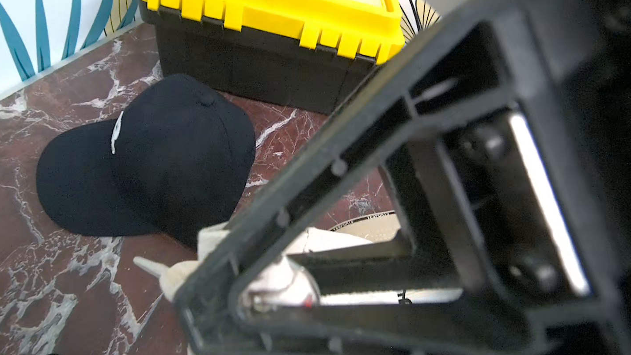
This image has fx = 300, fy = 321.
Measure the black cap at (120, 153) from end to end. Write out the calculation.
Real size ≈ 24.8 cm
Edges: (47, 144), (250, 170)
Size in pixels = √((250 - 47)² + (170 - 144)²) = 205 px
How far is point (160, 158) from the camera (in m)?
0.289
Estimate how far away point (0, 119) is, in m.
0.389
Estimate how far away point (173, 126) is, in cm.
30.0
